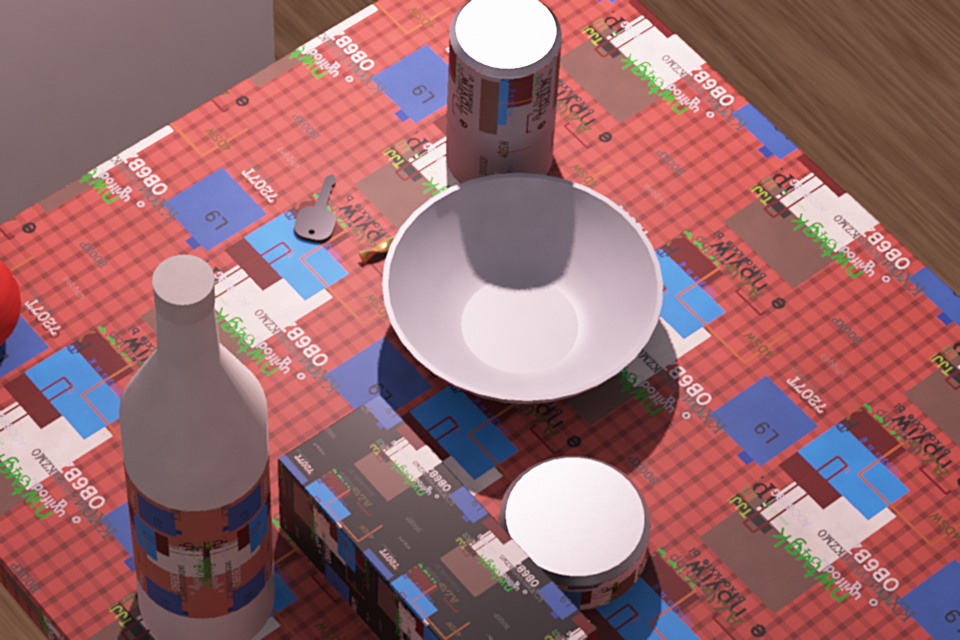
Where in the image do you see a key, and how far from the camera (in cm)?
(317, 216), 200.2 cm

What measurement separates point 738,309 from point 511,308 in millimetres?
136

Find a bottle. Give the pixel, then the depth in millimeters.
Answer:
[197, 471], 1677 millimeters

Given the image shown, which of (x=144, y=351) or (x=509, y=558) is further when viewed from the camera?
(x=144, y=351)

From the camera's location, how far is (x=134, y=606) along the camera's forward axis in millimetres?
1845

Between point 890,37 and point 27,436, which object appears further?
point 890,37

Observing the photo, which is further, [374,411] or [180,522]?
[374,411]

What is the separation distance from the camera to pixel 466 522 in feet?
5.91

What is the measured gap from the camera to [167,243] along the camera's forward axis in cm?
199.1

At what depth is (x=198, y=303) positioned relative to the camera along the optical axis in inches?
62.96

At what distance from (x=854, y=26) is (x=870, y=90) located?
7.9 centimetres

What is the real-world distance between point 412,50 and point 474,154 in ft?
0.41

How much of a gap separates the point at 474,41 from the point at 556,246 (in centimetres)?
13.8

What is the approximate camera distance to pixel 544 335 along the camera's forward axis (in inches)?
76.98

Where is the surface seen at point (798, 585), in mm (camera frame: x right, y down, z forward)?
(179, 150, 1866)

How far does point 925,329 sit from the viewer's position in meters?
1.97

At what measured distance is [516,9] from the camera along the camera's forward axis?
1.95 metres

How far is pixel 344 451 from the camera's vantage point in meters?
1.82

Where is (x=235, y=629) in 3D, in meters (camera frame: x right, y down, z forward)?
(-0.134, 0.170, 1.815)
